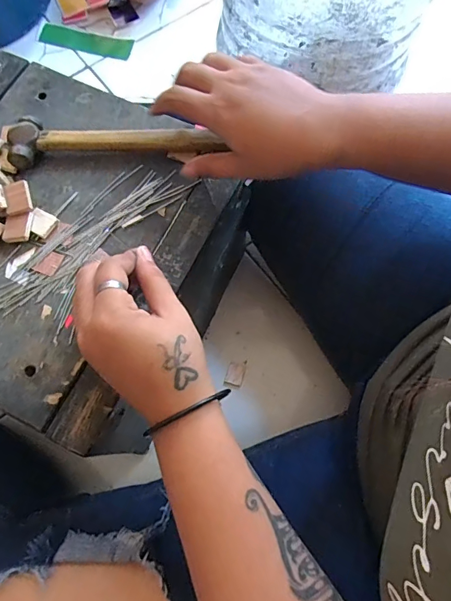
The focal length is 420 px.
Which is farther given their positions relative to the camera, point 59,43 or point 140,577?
point 59,43

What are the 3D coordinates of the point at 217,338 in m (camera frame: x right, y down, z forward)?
(-0.009, 0.047, 0.517)

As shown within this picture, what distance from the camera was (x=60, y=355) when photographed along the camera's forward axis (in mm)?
303

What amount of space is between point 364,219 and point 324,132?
0.140 m

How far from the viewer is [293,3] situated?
0.374m

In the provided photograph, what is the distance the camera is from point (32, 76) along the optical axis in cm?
38.9

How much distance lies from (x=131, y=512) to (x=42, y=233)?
0.780ft

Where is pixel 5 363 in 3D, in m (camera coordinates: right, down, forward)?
(-0.160, 0.046, 0.303)

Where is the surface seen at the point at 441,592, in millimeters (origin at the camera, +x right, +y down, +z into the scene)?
(84, 114, 161)

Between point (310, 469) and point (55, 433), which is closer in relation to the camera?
point (55, 433)

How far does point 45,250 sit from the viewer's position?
329mm

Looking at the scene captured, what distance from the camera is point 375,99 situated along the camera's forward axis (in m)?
0.273

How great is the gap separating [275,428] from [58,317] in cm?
27.1

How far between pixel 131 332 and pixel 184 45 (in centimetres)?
61.0

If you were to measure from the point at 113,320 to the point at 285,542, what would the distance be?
0.164 m

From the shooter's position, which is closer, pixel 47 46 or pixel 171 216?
pixel 171 216

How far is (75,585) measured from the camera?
29.9cm

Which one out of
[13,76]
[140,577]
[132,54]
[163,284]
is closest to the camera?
[163,284]

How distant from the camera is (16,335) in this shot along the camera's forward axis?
31.0 cm

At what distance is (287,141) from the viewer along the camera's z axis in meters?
0.279

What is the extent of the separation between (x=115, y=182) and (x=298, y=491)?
0.297 metres

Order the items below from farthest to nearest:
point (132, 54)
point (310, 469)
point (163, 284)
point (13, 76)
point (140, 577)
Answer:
point (132, 54) → point (13, 76) → point (310, 469) → point (140, 577) → point (163, 284)

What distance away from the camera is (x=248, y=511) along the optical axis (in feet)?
0.786
